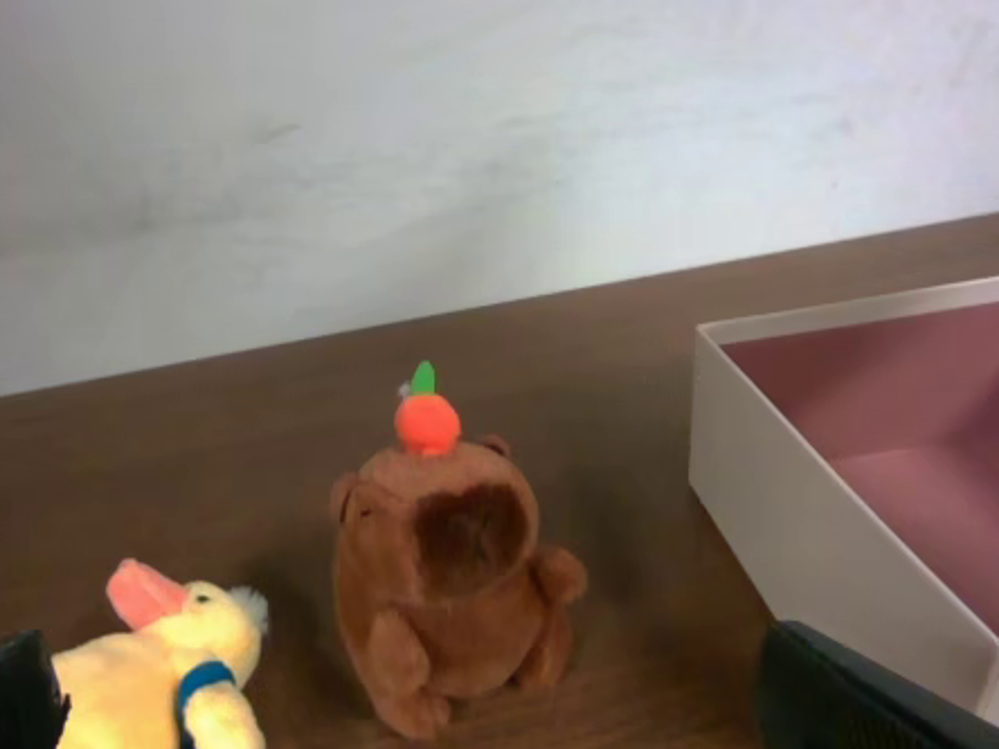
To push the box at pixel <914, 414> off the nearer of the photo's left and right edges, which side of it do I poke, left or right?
Left
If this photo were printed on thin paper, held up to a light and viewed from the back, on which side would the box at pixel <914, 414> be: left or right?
Left
